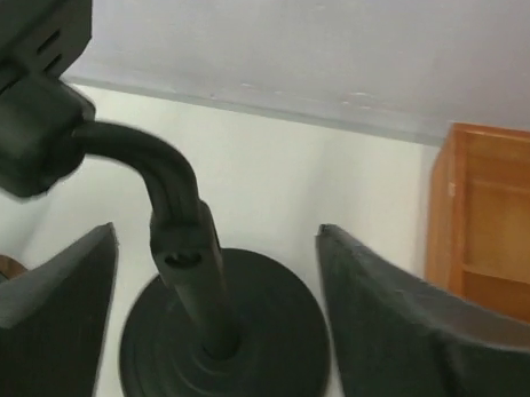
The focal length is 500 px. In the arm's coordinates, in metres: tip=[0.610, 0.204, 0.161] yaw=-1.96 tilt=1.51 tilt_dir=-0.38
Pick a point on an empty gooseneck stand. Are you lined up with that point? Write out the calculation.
Empty gooseneck stand: at (165, 168)
Where the gripper would land if lowered straight down: (230, 328)
Offset right in the picture ~ -0.009 m
Offset up in the picture ~ -0.005 m (as if seen from straight overhead; perspective puts the point's pixel above the landing spot)
Picture right, in the arm's axes = (cos(yaw), sin(yaw)) = (cos(-1.96), sin(-1.96)) = (-0.379, -0.925)
Picture up, in the arm's axes = (-sin(yaw), cos(yaw)) = (0.925, -0.379)
Move = offset right * picture right + offset up * picture up = -0.009 * (-0.379, -0.925) + (-0.005) * (0.925, -0.379) = (-0.001, 0.010) m
New position = tip + move = (0.610, 0.204) + (-0.001, 0.010) = (0.609, 0.214) m
Distance to move = sqrt((-0.001)**2 + 0.010**2) = 0.010 m
Lined up (within 0.02 m)? 0.010 < 0.02, so yes
